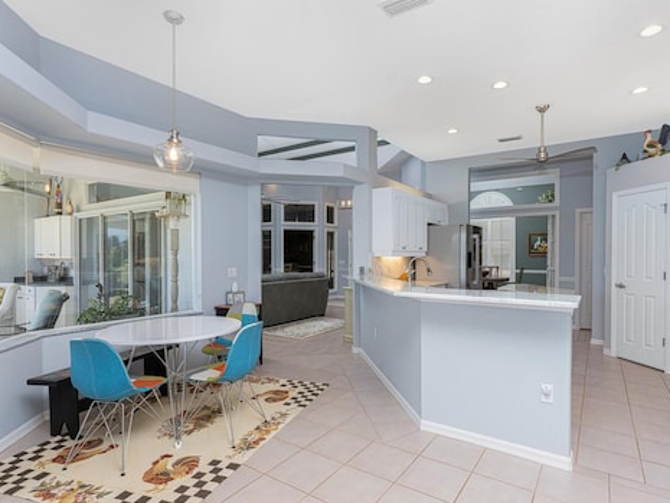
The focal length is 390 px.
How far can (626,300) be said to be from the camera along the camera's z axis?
182 inches

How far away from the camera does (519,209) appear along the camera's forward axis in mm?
7289

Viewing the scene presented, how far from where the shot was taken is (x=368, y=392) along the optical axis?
12.3 feet

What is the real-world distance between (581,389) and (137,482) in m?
3.87

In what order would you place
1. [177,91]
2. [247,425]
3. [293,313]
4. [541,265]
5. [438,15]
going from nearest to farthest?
[438,15]
[247,425]
[177,91]
[293,313]
[541,265]

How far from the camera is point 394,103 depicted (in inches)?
167

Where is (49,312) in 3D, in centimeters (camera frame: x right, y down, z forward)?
(-252, 55, 366)

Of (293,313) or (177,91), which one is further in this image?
(293,313)

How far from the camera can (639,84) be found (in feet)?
11.8

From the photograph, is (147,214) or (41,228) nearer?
(41,228)

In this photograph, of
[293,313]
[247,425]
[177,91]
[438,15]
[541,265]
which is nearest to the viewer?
[438,15]

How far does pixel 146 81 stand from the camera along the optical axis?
3.89 metres

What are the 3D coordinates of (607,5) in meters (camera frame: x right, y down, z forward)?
(1.80, -1.62, 2.45)

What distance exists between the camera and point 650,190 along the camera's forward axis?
14.2 feet

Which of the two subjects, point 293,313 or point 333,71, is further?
point 293,313

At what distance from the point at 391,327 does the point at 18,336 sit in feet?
10.1

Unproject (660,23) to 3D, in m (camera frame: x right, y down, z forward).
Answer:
(2.33, -1.63, 2.63)

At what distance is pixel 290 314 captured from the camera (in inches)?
289

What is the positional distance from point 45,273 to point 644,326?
6.48 metres

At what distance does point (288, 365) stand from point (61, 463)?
2418 millimetres

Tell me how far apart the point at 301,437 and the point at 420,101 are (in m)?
3.48

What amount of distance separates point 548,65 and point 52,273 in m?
5.07

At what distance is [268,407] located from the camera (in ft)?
11.4
